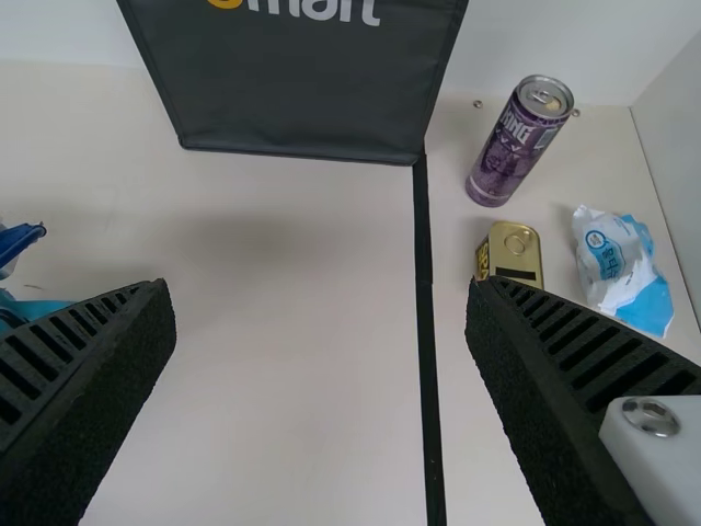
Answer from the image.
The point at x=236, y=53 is 14cm above the tabletop.
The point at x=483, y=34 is 9cm above the tabletop.
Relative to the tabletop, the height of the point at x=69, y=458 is 35cm.
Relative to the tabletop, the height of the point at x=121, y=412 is 34cm.
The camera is 43cm above the tabletop.
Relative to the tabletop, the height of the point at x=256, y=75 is 12cm.
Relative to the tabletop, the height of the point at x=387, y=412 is 0cm.
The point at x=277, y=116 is 6cm above the tabletop.
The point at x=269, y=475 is 0cm above the tabletop.
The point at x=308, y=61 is 14cm above the tabletop.
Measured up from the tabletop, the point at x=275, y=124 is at 5cm.
